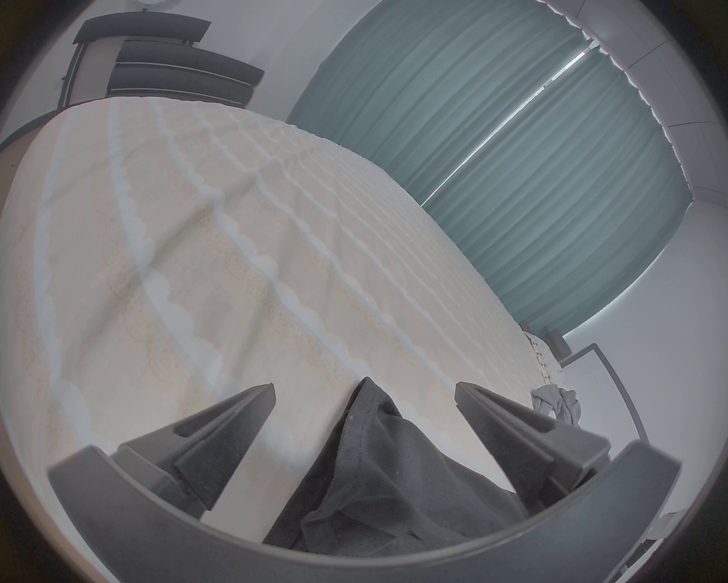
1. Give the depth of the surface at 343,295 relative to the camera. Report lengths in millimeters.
186 mm
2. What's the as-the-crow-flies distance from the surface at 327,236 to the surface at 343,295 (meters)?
0.084 m
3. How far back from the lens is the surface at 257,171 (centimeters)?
21.0 cm
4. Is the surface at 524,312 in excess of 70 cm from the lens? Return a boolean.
true
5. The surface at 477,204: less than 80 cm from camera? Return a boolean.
false
